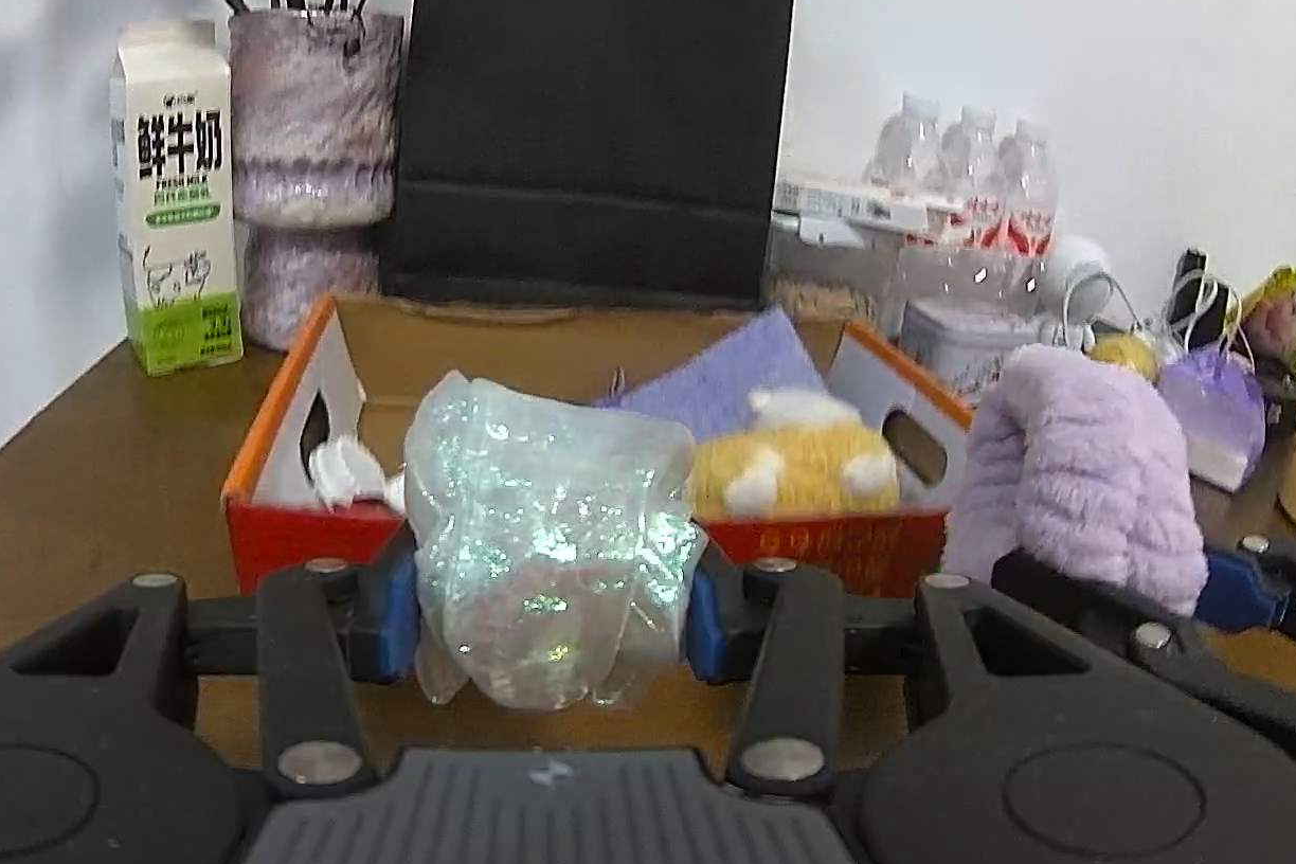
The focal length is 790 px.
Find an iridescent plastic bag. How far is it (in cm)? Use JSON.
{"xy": [559, 541], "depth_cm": 12.3}
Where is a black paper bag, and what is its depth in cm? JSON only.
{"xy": [595, 73], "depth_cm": 49.6}
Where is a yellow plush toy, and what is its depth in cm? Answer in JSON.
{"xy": [812, 461], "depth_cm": 31.0}
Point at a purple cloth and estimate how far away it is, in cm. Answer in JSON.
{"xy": [1077, 451], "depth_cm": 13.5}
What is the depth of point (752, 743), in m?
0.063
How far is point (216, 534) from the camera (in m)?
0.334
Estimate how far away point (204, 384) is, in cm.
48.0
